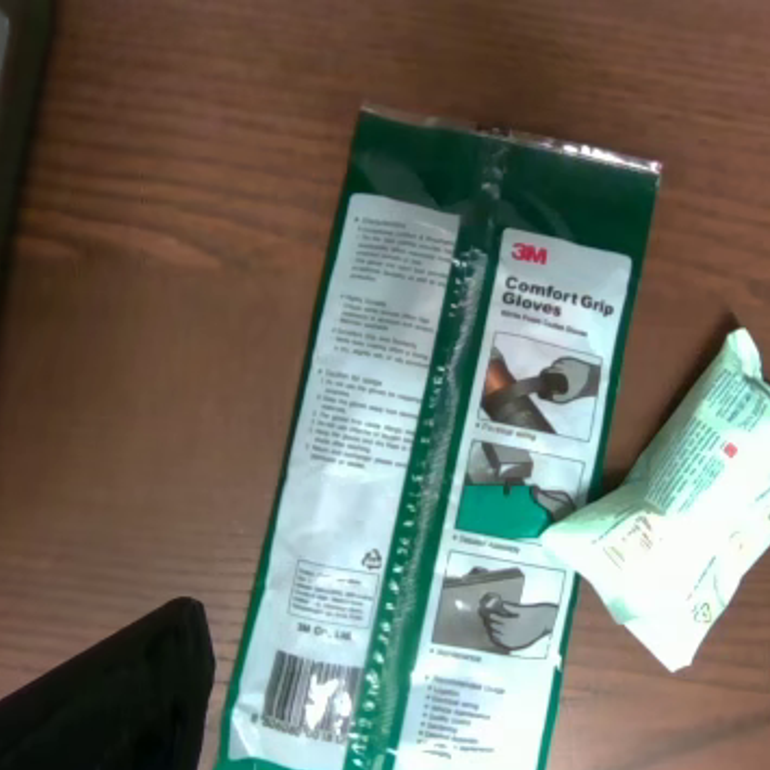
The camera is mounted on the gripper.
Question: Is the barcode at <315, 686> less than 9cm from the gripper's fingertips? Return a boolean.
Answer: False

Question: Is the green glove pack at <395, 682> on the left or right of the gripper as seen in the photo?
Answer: Going by the photo, left.

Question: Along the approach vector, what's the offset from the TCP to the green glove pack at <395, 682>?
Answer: About 13.1cm.

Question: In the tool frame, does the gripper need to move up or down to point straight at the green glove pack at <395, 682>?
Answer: Move down.

